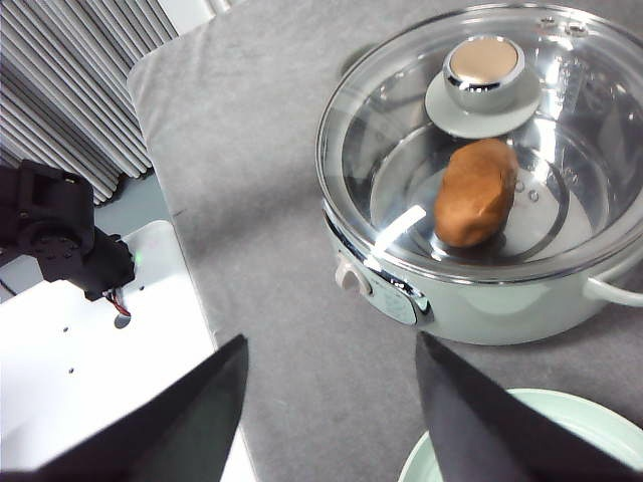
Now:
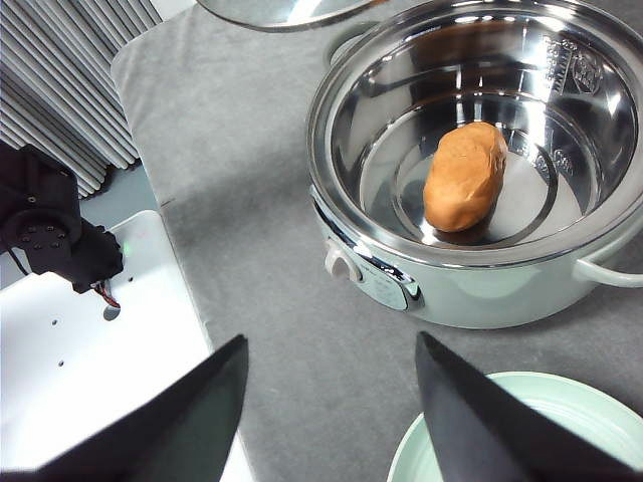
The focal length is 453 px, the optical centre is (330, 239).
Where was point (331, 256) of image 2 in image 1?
[341, 269]
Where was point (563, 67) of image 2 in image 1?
[575, 86]
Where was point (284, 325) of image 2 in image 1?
[293, 337]
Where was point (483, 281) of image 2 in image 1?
[493, 297]
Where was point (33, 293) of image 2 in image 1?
[45, 301]
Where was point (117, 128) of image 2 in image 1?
[130, 138]
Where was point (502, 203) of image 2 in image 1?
[513, 219]
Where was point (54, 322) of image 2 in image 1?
[65, 330]
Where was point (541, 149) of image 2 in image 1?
[551, 166]
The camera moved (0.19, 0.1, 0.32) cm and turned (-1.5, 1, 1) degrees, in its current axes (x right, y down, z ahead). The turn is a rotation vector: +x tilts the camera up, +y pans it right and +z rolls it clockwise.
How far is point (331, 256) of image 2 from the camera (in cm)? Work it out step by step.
Match in image 1: (341, 269)
Lens distortion: small
With the camera's turn undone = (341, 269) rotated by (1.5, -1, -1) degrees = (333, 257)
Parallax in x = 333 - 331 = 2 px, too small to triangulate
Estimated depth ~ 33.2 cm
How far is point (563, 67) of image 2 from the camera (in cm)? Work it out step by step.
Match in image 1: (575, 86)
Lens distortion: small
With the camera's turn undone = (575, 86) rotated by (1.5, -1, -1) degrees = (564, 70)
Parallax in y = 70 - 67 = 3 px, too small to triangulate
Estimated depth ~ 35.2 cm
